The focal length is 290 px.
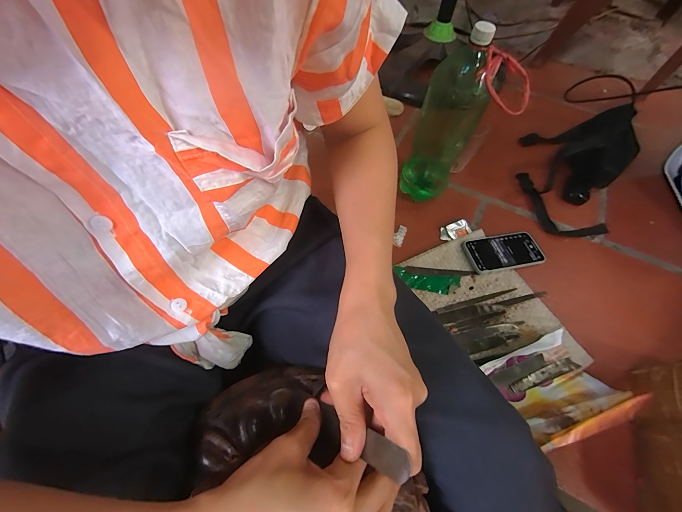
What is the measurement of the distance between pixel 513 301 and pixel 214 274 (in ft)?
1.740

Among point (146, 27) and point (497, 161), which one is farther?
point (497, 161)

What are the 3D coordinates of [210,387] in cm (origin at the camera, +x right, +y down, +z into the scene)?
(-13.2, 13.4, 29.7)

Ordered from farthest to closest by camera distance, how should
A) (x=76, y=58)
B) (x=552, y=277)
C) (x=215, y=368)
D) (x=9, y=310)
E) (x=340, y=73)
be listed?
(x=552, y=277), (x=215, y=368), (x=340, y=73), (x=9, y=310), (x=76, y=58)

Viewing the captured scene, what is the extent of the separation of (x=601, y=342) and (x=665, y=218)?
1.267ft

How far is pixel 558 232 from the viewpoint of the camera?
627mm

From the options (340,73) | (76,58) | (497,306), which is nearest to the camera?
(76,58)

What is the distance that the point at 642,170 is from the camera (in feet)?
2.386

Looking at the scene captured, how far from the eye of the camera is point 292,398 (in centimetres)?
28.0

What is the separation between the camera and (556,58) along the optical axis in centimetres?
101.7

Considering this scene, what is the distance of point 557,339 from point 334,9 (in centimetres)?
57.2

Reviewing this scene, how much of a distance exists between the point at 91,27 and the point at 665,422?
0.696 m

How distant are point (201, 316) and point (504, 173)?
2.492 ft

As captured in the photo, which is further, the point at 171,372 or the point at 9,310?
the point at 171,372

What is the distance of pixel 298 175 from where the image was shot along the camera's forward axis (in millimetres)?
307

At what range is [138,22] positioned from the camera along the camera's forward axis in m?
0.145

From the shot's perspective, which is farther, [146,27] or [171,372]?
[171,372]

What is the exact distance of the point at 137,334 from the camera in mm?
216

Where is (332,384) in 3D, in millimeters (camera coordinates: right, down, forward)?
(-6, 90, 205)

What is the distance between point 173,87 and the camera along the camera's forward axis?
0.528ft

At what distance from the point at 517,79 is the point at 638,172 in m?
0.590

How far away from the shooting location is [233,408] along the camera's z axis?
0.902 feet

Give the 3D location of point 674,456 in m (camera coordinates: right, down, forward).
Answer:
(0.423, 0.254, 0.371)
